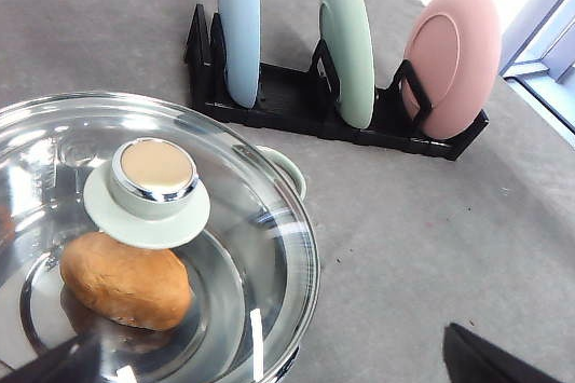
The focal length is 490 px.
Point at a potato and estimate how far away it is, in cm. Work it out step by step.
Position in the image: (134, 286)
Opposite edges: (60, 265), (190, 298)
Size in pixels = √((190 − 60)² + (298 − 265)²) = 134 px
Physical size ≈ 9.1 cm
Depth = focal length × physical size ÷ size in pixels = 490 × 9.1 ÷ 134 = 33.3 cm
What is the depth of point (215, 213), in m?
0.422
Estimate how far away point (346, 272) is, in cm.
53.3
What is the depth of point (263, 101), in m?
0.649
